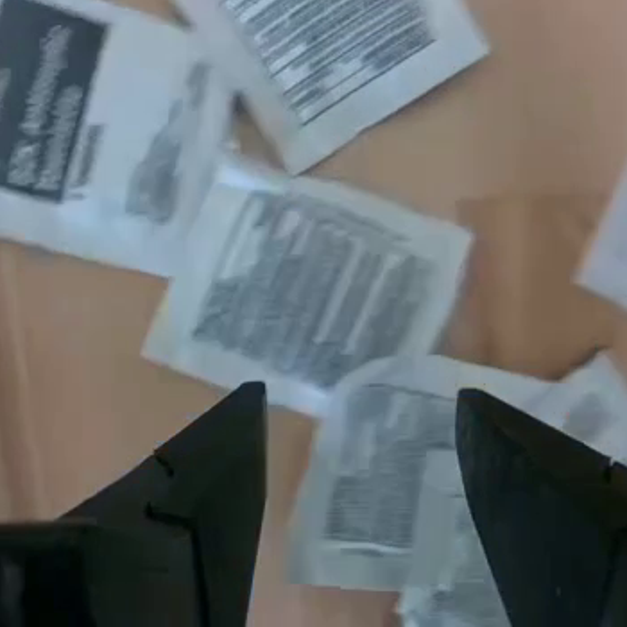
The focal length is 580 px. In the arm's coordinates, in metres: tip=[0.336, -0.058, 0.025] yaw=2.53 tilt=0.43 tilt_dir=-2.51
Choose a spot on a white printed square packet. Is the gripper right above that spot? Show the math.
White printed square packet: pixel (312, 291)
Going straight down, the gripper lands at: (352, 401)
Gap right in the image: about -0.009 m
Gap up in the image: about 0.023 m
Image right, in the arm's axes = (cos(yaw), sin(yaw)) = (cos(2.53), sin(2.53)) = (-0.819, 0.574)
Image up, in the arm's axes = (-sin(yaw), cos(yaw)) = (-0.574, -0.819)
Move = gap right * image right + gap up * image up = -0.009 * (-0.819, 0.574) + 0.023 * (-0.574, -0.819) = (-0.006, -0.024) m
Target = tip + move = (0.336, -0.058) + (-0.006, -0.024) = (0.330, -0.082) m
Distance to move = sqrt((-0.006)^2 + (-0.024)^2) = 0.025 m
Lined up (within 0.02 m)? 0.025 >= 0.02, so no
